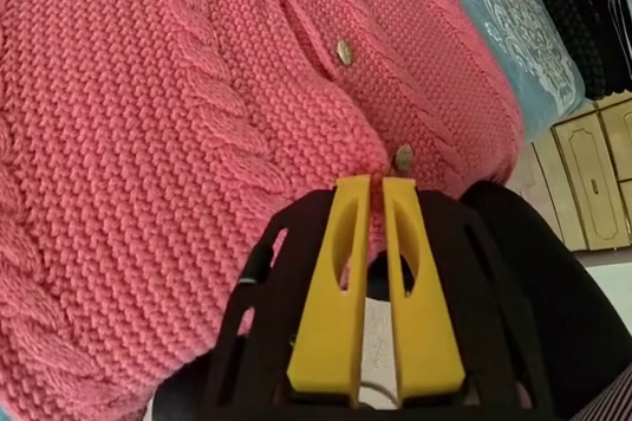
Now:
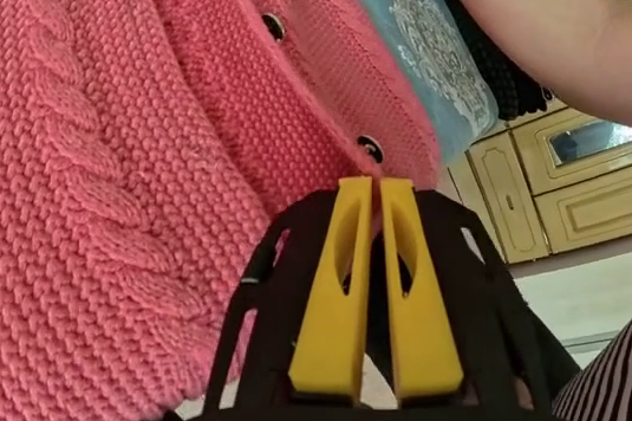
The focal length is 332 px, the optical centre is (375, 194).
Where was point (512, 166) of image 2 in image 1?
[599, 148]
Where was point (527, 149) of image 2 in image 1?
[615, 132]
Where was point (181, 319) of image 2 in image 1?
hidden
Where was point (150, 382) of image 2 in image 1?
hidden
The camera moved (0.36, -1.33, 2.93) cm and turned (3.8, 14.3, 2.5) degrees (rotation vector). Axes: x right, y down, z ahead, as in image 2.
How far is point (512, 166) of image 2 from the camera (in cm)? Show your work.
Match in image 1: (599, 148)
Lens distortion: too large to triangulate
Depth ≈ 153.5 cm
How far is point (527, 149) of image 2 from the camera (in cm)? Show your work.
Match in image 1: (615, 132)
Lens distortion: too large to triangulate
Depth ≈ 146.4 cm
